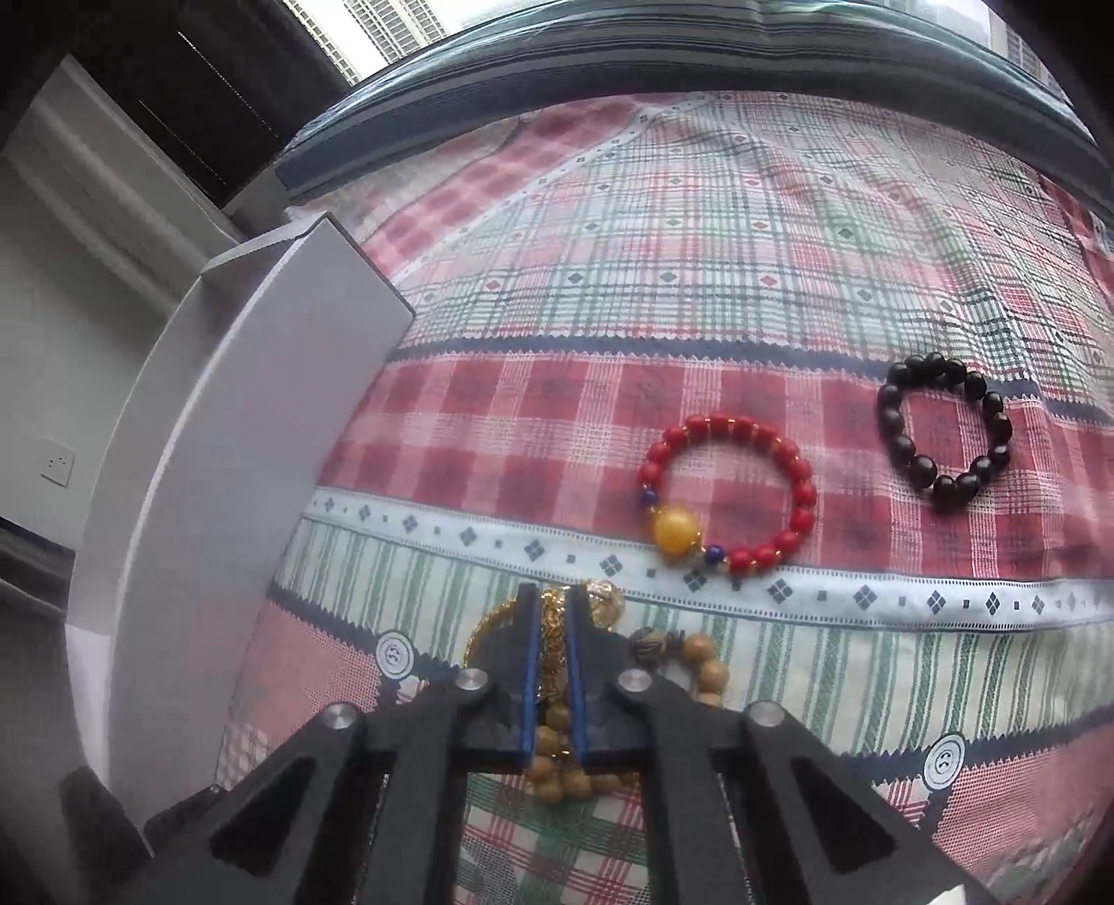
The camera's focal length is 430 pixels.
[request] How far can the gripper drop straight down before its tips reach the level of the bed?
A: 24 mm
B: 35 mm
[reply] B
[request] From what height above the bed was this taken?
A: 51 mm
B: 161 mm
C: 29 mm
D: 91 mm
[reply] B
